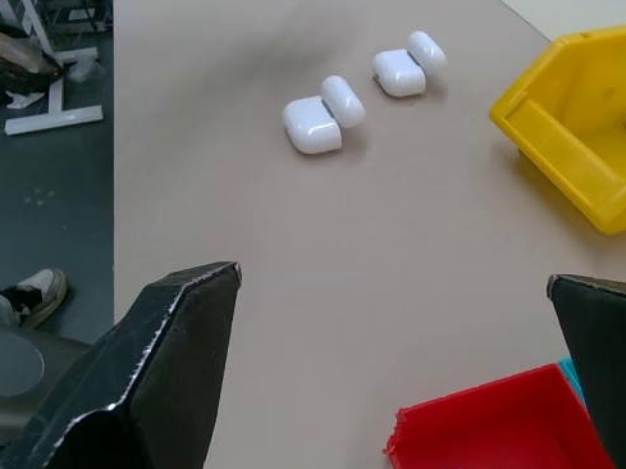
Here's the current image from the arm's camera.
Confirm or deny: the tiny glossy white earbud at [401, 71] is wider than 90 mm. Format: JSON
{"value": false}
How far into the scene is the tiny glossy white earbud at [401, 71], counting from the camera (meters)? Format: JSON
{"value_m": 0.374}
